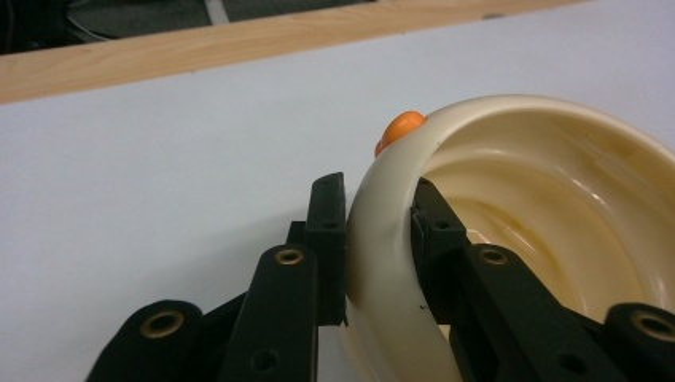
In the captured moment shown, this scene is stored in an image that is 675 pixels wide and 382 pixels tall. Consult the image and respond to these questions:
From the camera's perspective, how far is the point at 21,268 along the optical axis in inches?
7.09

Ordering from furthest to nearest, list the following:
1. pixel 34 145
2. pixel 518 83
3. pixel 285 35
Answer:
pixel 285 35 > pixel 518 83 > pixel 34 145

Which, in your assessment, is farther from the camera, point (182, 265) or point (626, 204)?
point (182, 265)

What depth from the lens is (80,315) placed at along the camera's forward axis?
6.67 inches

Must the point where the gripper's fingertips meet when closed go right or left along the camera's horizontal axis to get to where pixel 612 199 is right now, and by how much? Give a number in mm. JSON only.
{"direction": "right", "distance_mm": 117}

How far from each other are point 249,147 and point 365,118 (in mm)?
90

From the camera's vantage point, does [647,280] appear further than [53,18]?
No

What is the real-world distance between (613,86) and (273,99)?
0.309 m

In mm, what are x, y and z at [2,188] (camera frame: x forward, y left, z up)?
(206, 201, 2)

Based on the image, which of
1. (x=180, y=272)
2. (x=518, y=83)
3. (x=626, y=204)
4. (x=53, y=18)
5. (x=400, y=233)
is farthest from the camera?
(x=53, y=18)

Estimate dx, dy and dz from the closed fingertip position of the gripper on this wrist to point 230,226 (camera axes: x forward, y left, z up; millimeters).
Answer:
(90, 73, -13)

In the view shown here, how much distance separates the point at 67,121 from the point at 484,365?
29.1cm

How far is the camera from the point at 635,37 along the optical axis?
1.211 ft

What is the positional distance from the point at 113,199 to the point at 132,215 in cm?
1.8

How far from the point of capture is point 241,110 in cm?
26.0

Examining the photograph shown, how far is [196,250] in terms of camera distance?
0.635 feet

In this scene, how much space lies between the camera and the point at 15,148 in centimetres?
22.3

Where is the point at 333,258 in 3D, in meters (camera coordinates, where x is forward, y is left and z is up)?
(0.078, 0.001, -0.015)

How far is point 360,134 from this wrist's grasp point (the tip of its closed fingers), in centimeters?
15.0

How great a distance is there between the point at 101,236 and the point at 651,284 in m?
0.279

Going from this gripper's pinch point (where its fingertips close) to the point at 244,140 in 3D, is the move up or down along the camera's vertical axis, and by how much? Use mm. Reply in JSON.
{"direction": "up", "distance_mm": 43}

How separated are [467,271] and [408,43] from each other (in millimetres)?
305

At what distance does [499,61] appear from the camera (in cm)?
32.4

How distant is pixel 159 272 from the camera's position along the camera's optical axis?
0.607 ft

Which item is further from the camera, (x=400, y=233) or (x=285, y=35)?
(x=285, y=35)

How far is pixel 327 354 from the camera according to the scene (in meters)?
0.169

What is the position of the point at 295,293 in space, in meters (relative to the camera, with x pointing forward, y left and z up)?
(0.062, 0.008, -0.018)
